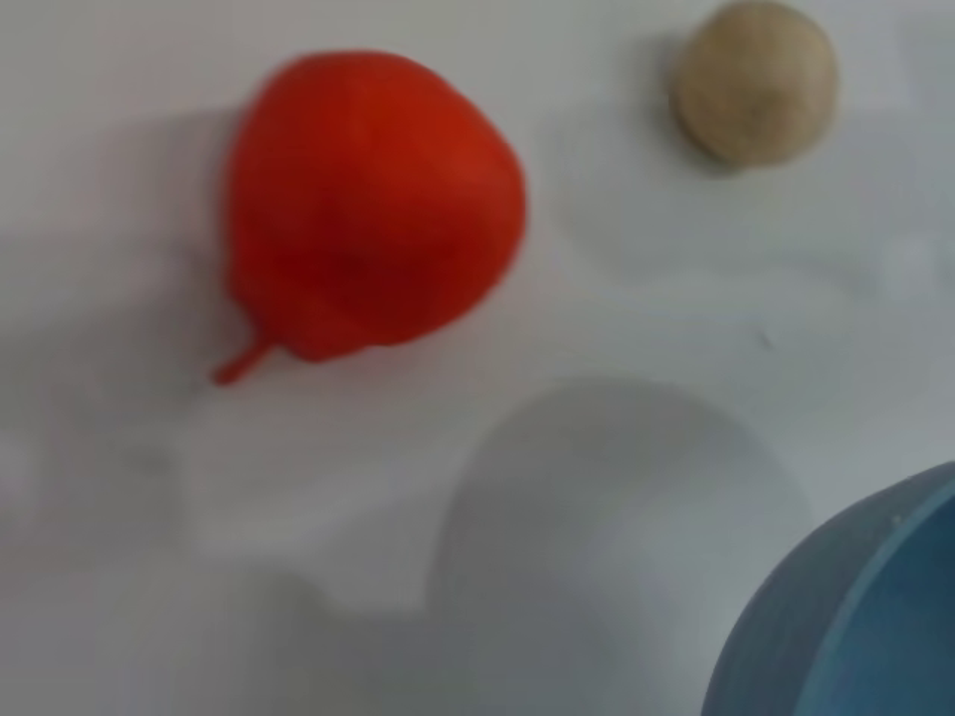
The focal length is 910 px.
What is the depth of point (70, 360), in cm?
23.7
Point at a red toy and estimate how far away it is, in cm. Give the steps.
Location: (376, 202)
Opposite edges: (227, 214), (522, 231)
Apparent span = sqrt((522 - 227)**2 + (231 - 214)**2) = 295 px
True span ~ 7.9 cm
Distance from the camera = focal length * true span / apparent span = 910 * 7.9 / 295 = 24.4 cm
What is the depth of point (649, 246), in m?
0.32
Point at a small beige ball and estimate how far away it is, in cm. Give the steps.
Location: (754, 97)
Opposite edges: (691, 40), (825, 129)
Apparent span = sqrt((825 - 691)**2 + (129 - 40)**2) = 161 px
True span ~ 5.8 cm
Distance from the camera = focal length * true span / apparent span = 910 * 5.8 / 161 = 32.8 cm
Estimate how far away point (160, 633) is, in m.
0.22
